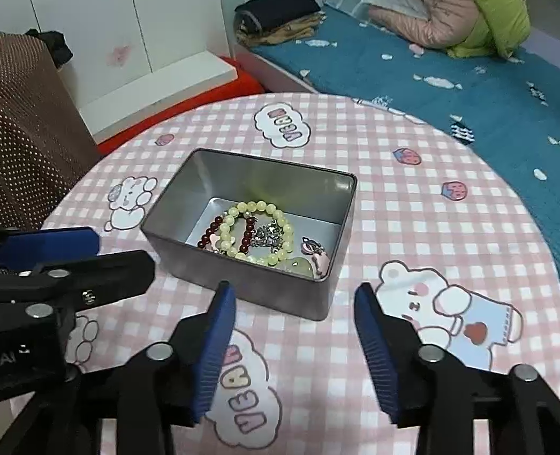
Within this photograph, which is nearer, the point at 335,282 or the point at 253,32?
the point at 335,282

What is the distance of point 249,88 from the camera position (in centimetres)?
119.7

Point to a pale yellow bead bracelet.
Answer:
(254, 207)

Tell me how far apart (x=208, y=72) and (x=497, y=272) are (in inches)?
47.60

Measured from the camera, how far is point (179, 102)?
1.121 meters

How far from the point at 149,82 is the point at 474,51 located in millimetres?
1355

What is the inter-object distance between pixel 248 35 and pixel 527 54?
133.1cm

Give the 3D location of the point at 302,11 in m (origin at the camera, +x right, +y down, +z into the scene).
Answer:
(0.086, -0.879, 1.143)

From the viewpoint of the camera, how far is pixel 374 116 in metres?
0.391

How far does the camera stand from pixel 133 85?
1.204 meters

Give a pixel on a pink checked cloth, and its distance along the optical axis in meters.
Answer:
(428, 202), 0.303 meters

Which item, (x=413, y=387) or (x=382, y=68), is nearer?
(x=413, y=387)

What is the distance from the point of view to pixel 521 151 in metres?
0.717

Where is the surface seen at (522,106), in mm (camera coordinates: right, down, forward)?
(823, -398, 844)

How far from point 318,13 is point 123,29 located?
2.734ft

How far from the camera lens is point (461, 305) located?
0.777 ft

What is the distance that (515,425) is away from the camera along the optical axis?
1.99 inches

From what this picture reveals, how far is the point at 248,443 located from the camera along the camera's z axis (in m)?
0.196

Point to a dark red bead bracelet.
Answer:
(211,229)

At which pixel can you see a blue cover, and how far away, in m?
(535, 116), 0.806 m

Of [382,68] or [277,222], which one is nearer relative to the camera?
[277,222]

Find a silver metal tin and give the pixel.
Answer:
(235, 280)
